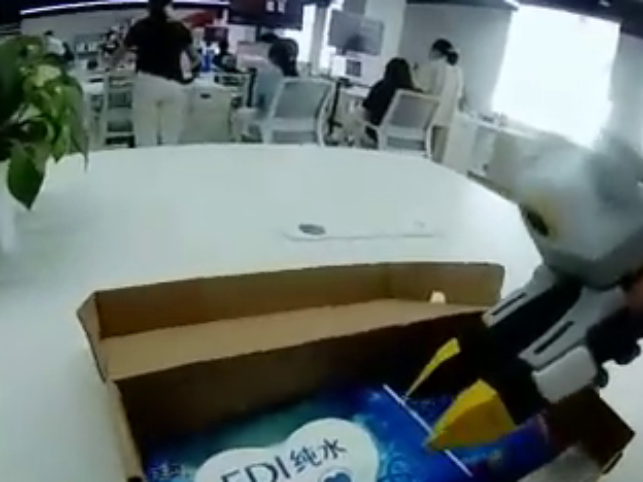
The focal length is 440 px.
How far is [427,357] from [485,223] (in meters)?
0.62

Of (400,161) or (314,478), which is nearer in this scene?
(314,478)

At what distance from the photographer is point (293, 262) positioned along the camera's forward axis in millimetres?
538

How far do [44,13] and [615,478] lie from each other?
724.0 centimetres

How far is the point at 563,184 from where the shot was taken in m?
0.20

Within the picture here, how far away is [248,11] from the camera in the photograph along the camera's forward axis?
9.510 feet

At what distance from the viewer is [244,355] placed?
22.8 centimetres

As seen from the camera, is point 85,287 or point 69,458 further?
point 85,287

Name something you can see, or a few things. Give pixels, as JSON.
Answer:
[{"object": "cardboard shoe box", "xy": [266, 330]}]

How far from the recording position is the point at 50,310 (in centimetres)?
37.5

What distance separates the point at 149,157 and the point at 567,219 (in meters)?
0.92

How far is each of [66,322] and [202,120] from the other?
274.9cm

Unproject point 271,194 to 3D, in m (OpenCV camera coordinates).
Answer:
(-0.088, -0.084, 0.771)

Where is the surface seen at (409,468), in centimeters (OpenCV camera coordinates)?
(5.4, 13.0, 22.5)

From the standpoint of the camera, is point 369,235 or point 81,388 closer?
point 81,388

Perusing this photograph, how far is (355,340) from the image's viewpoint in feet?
0.88

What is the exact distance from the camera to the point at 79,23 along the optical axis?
515.0 centimetres

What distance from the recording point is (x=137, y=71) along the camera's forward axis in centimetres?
243.0
